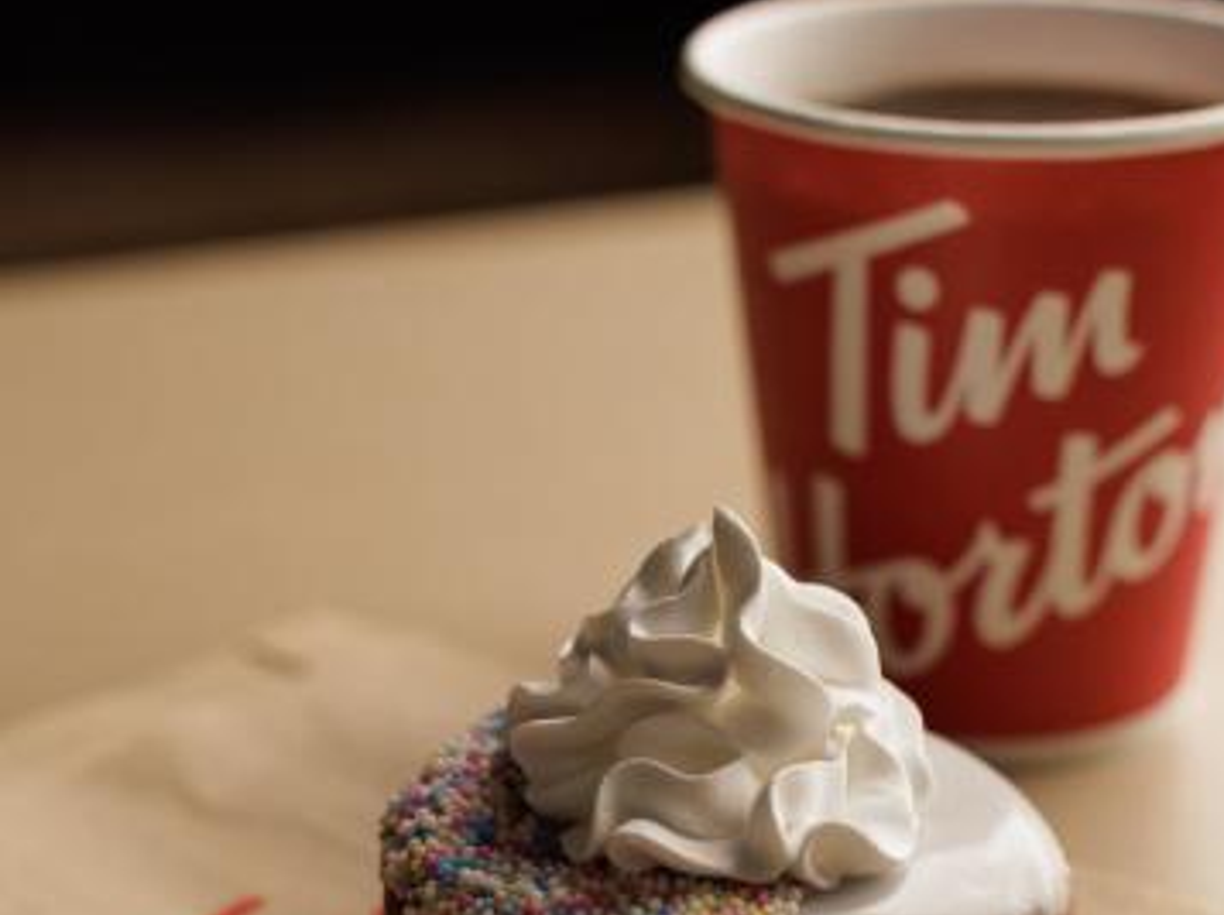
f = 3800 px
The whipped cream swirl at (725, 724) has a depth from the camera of 44.4 cm.
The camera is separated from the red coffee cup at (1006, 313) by 50.7 cm.
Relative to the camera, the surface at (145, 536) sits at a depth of 62.2 cm.
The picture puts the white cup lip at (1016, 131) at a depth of 49.3 cm.
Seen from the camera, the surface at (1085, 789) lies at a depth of 53.1 cm.
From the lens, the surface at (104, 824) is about 50.1 cm away.
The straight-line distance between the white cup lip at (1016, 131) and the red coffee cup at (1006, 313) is 2.6 cm.
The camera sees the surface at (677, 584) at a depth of 45.6 cm.
